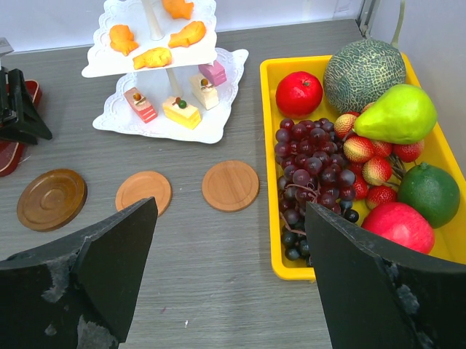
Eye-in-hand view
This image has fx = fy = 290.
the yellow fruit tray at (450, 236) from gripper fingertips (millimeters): 359
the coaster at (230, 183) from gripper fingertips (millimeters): 294
